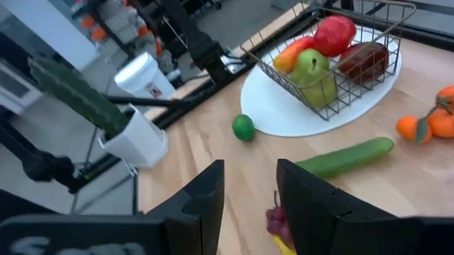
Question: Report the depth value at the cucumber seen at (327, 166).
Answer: 357 mm

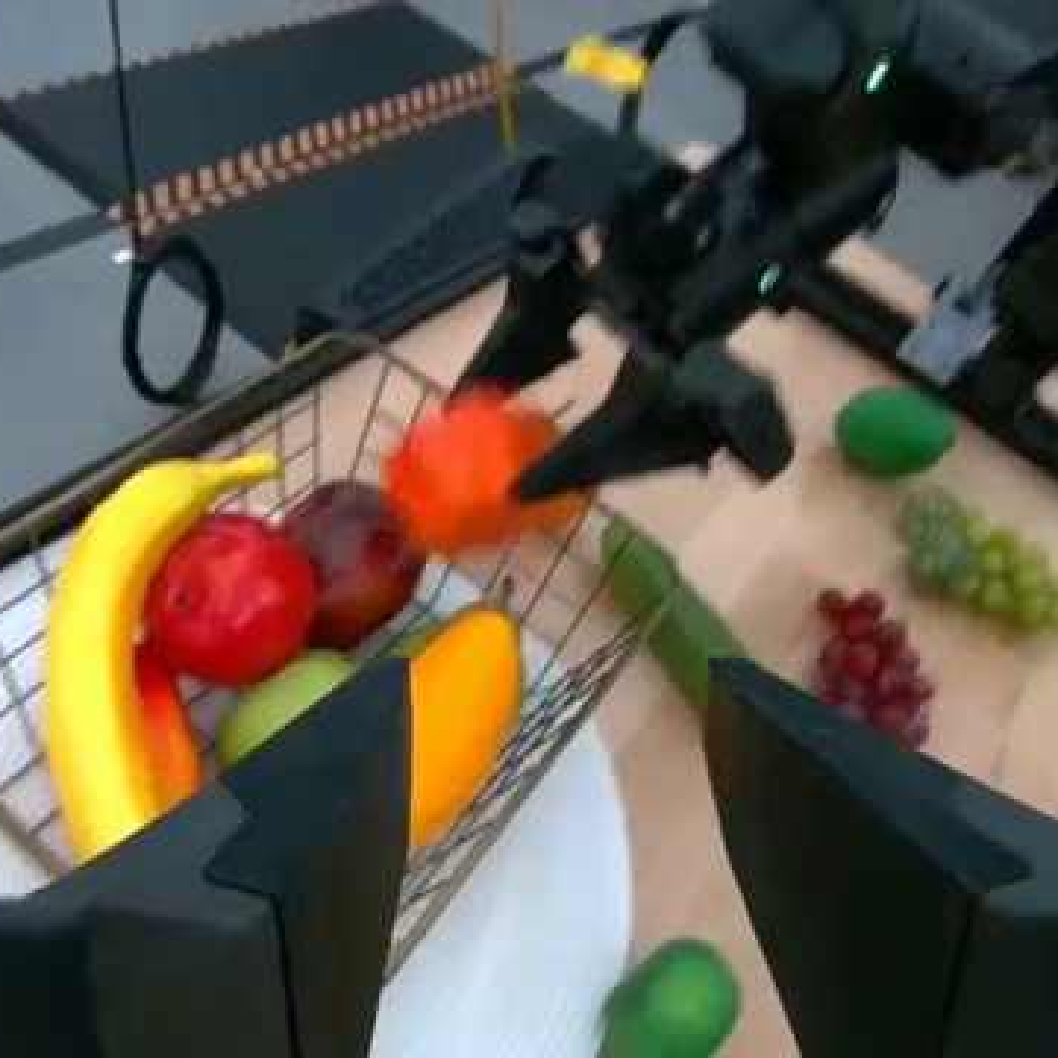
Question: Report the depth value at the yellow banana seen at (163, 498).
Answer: 388 mm

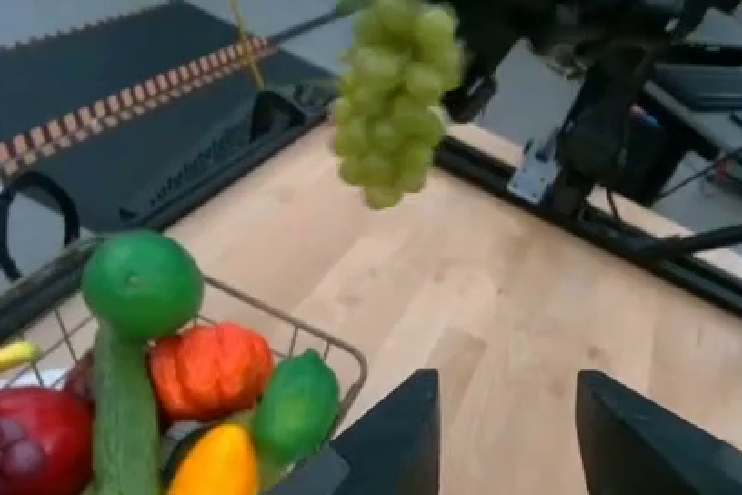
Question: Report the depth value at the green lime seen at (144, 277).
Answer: 339 mm

